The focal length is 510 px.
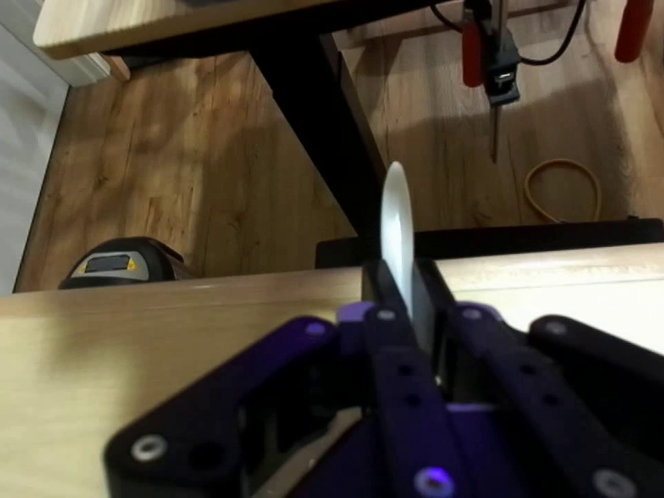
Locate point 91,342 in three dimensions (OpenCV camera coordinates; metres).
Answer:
(-0.176, 0.069, 0.365)

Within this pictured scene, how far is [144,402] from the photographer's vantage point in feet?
1.098

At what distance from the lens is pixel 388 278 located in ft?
0.506

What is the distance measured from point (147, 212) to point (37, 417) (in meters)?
1.127

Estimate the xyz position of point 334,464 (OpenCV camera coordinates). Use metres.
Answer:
(0.000, 0.036, 0.084)

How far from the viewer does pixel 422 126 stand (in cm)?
128.1

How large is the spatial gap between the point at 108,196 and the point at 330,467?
156.2 cm

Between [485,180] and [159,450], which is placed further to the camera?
[485,180]

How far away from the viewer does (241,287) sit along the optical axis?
0.349 metres

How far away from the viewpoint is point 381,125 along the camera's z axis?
4.317 feet

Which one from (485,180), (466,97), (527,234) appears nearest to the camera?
(527,234)

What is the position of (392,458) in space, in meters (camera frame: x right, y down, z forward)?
(0.009, 0.031, 0.074)

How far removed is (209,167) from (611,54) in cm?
103.8

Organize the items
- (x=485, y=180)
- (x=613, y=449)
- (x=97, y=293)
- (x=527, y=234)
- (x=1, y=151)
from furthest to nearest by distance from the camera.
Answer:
(x=1, y=151)
(x=485, y=180)
(x=527, y=234)
(x=97, y=293)
(x=613, y=449)

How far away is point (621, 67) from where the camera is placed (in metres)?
1.190

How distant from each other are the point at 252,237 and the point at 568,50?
2.922 ft

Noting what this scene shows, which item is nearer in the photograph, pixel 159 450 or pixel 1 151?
pixel 159 450

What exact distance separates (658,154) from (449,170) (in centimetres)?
42.2

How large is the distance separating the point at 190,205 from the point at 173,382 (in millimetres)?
1101

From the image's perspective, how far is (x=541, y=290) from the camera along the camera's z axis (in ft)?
0.962

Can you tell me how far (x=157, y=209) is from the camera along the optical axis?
140.8 centimetres

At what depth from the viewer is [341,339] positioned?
12.6cm

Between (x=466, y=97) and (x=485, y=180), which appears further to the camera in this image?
(x=466, y=97)
